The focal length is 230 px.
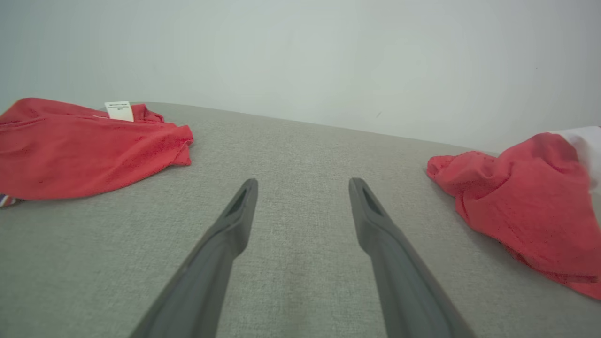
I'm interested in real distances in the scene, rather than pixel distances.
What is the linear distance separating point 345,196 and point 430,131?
0.533 meters

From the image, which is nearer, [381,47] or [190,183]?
[190,183]

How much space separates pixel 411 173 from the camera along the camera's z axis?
0.324m

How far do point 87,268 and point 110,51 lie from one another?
60.5 centimetres

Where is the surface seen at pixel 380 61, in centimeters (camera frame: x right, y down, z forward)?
(19.9, -28.8, 55.3)

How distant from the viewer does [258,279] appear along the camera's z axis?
0.582 feet

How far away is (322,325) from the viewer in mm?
161

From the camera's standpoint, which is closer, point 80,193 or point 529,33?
point 80,193

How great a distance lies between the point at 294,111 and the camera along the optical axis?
0.621 meters

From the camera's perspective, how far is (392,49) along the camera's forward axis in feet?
1.767

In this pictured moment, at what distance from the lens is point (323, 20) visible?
0.507 metres

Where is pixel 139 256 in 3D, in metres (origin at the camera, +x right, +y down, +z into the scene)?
(-0.127, 0.062, 0.177)

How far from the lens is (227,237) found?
7.8cm

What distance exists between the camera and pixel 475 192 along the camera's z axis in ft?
0.817

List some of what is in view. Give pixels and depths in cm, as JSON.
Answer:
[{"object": "garment", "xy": [526, 197], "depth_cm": 20.1}]

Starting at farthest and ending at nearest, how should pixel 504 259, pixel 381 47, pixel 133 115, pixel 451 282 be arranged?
pixel 381 47 > pixel 133 115 > pixel 504 259 > pixel 451 282

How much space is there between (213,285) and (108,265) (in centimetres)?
16.1

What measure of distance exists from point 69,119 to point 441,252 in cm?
40.1
